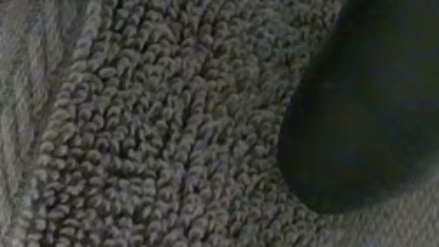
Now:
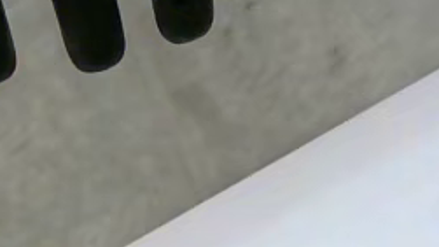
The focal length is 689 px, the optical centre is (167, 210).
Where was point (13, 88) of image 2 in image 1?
out of view
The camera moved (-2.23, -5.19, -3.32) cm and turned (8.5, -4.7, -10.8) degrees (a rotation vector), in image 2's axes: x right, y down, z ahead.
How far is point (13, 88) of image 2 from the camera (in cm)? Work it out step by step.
Match in image 1: out of view, so can't triangulate
Estimated depth ≈ 67.7 cm
